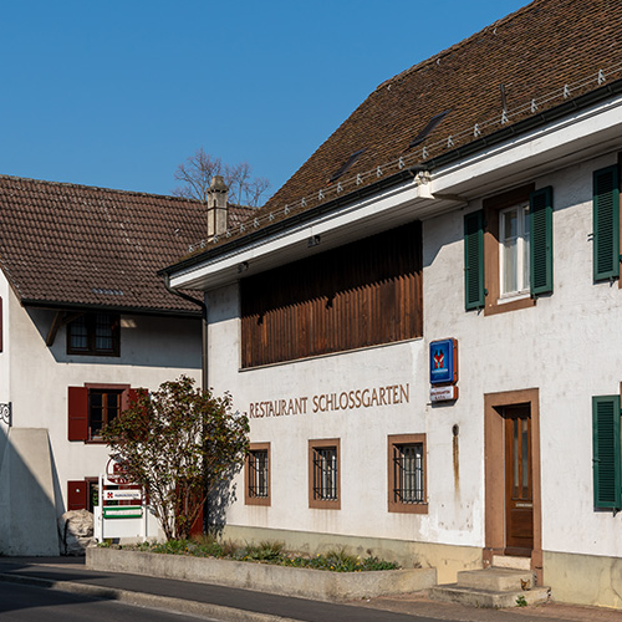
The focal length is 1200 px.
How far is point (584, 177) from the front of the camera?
1532 cm

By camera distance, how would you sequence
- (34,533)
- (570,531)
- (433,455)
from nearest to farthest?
1. (570,531)
2. (433,455)
3. (34,533)

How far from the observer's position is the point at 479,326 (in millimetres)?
17396

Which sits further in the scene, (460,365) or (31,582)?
(31,582)

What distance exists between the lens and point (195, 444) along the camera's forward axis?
24143mm

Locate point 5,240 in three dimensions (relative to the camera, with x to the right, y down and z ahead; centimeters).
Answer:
(-858, -197, 3382)

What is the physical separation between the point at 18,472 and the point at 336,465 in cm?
1371

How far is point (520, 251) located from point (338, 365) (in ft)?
17.6

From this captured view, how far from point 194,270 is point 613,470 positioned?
12.3 meters

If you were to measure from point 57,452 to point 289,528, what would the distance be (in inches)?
490

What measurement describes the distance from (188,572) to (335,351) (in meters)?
4.59

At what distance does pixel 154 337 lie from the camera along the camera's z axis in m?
35.1

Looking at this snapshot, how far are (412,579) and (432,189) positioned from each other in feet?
18.3

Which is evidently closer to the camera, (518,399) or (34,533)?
(518,399)

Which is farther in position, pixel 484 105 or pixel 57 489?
pixel 57 489

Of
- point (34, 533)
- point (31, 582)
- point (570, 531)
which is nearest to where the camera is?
point (570, 531)

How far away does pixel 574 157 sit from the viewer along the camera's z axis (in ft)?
50.0

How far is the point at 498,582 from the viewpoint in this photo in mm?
15662

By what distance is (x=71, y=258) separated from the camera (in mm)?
34341

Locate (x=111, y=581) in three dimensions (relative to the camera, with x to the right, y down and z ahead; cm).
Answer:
(-336, 456, 2029)

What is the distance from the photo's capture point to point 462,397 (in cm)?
1774

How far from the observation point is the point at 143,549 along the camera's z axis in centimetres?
2303

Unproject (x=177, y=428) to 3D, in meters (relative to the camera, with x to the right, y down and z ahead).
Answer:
(-2.66, 2.34, 23.93)
